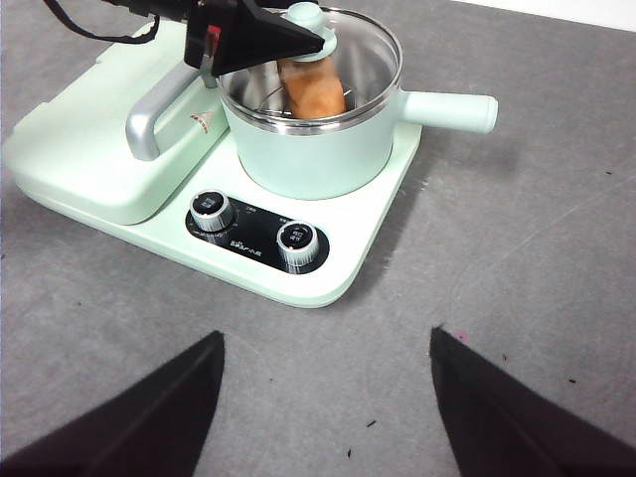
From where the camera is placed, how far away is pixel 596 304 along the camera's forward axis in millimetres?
397

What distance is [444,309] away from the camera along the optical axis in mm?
401

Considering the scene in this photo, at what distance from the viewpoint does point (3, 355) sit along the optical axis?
39.2 centimetres

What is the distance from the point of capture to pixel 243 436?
13.66 inches

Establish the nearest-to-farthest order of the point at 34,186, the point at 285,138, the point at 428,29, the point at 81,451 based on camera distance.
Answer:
the point at 81,451
the point at 285,138
the point at 34,186
the point at 428,29

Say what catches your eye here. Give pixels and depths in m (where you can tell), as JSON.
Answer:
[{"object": "glass", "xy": [368, 51]}, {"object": "orange-brown potato", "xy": [313, 88], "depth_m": 0.378}]

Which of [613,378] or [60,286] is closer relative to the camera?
[613,378]

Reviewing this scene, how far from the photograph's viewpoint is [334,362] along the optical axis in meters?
0.38

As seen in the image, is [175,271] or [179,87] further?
[175,271]

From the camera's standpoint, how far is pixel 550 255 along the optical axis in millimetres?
427

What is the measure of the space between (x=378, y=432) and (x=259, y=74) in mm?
326

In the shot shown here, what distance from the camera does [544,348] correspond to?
1.236 ft

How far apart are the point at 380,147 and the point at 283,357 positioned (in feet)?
0.66

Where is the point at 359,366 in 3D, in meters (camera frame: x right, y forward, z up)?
(0.028, 0.374, -0.108)

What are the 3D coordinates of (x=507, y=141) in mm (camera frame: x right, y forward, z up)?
(208, 516, 109)

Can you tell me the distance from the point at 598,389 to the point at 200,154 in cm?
39.8

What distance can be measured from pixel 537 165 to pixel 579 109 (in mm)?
116

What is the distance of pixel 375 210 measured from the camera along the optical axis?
1.310 ft
